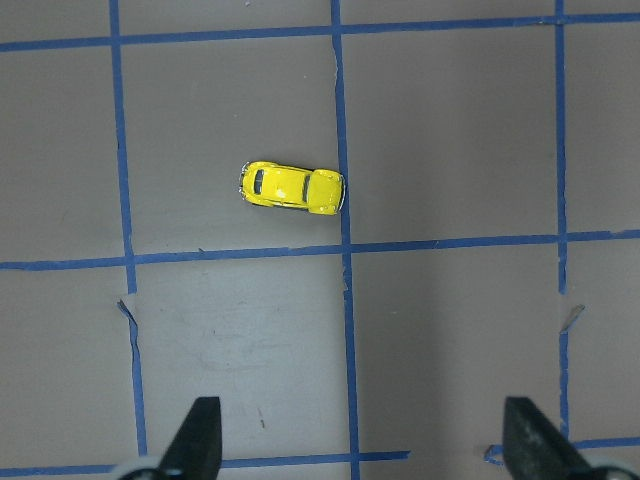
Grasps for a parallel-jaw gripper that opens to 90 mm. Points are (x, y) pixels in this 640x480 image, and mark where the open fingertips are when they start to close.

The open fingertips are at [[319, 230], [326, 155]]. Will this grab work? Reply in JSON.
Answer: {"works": true}

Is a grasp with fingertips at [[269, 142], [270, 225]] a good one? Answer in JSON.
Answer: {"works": true}

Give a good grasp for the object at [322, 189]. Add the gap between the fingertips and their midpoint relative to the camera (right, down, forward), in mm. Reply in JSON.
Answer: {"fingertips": [[288, 218], [296, 159]], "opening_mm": 65, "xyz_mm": [-35, -55, 502]}

